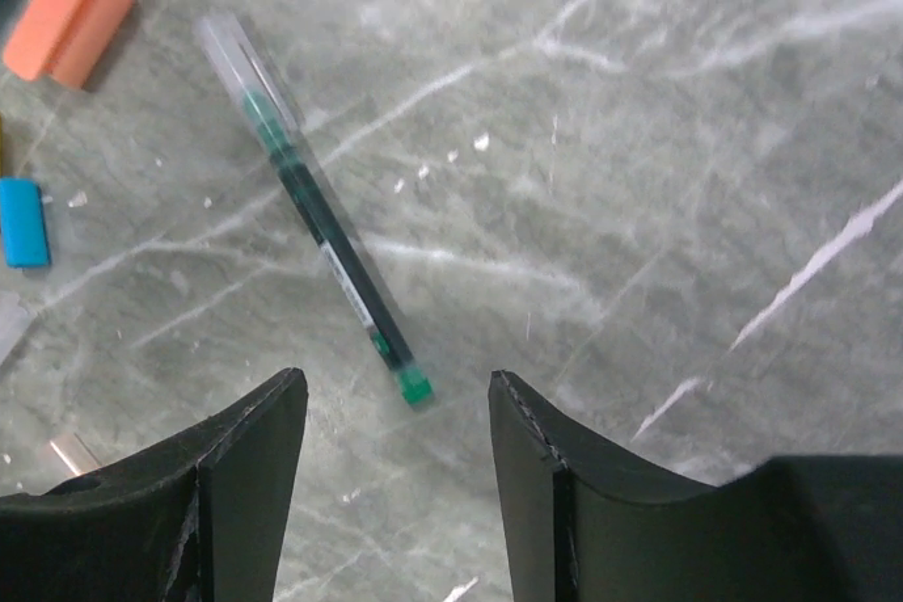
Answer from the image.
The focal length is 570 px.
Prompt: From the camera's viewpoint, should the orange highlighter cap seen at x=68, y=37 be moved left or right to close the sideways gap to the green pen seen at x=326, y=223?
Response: right

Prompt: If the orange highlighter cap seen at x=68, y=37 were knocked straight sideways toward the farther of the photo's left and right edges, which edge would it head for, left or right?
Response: right

